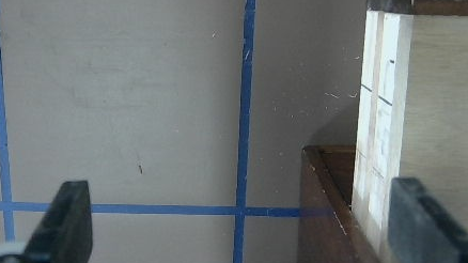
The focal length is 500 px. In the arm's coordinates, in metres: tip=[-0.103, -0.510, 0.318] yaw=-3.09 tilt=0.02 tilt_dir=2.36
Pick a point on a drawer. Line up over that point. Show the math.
Drawer: at (448, 108)
Where the gripper would land: (219, 30)
Gap right in the image ≈ 0.157 m
Gap up in the image ≈ -0.038 m
Image right, in the arm's axes = (cos(yaw), sin(yaw)) = (cos(-3.09), sin(-3.09)) = (-0.999, -0.052)
Image up, in the arm's axes = (-sin(yaw), cos(yaw)) = (0.052, -0.999)
Move = gap right · image right + gap up · image up = 0.157 · (-0.999, -0.052) + (-0.038) · (0.052, -0.999) = (-0.159, 0.030) m
Target = tip + move = (-0.103, -0.510) + (-0.159, 0.030) = (-0.262, -0.480) m
Distance to move = √((-0.159)² + 0.030²) = 0.162 m
Lined up before moving (within 0.02 m)? 0.162 ≥ 0.02, so no
